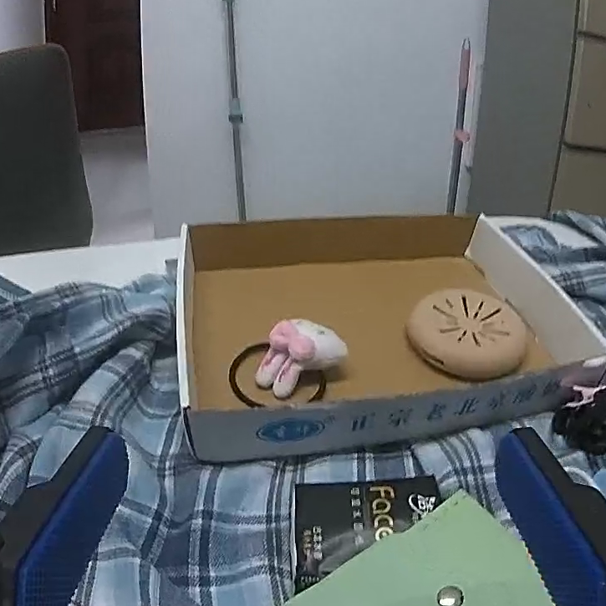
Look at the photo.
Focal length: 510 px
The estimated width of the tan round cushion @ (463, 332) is 7.8 centimeters.
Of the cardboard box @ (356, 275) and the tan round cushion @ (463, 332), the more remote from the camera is the cardboard box.
